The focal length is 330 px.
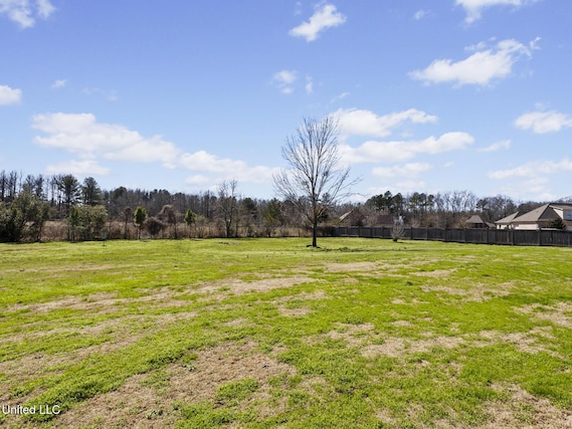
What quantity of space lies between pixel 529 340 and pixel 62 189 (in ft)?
188

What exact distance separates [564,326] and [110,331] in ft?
23.8

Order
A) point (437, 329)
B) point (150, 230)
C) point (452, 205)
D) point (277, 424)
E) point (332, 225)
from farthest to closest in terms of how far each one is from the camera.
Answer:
1. point (452, 205)
2. point (332, 225)
3. point (150, 230)
4. point (437, 329)
5. point (277, 424)

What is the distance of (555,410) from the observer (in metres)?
3.00

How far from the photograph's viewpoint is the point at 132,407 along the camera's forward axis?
10.0 feet

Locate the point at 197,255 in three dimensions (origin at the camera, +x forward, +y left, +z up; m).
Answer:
(16.53, 4.36, -2.06)

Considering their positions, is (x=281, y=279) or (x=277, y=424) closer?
(x=277, y=424)

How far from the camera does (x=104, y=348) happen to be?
14.4 feet

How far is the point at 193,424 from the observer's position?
277 centimetres

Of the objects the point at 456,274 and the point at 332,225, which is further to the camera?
the point at 332,225

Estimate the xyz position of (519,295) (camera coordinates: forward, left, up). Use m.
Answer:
(7.34, -5.26, -1.84)

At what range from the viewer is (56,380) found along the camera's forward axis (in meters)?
3.51

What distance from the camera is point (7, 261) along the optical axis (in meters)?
13.9

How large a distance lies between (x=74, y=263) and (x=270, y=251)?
9734mm

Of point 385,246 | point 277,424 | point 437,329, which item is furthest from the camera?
point 385,246

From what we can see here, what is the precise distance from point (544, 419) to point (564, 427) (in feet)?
0.46

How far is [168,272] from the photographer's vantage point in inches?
414

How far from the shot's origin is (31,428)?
2767 mm

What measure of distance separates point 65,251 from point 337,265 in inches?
604

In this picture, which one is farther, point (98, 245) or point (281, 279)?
point (98, 245)

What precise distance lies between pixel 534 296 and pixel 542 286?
4.67 feet

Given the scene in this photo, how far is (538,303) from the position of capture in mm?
6728

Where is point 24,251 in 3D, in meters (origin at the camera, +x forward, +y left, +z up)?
(18.66, 14.41, -2.07)
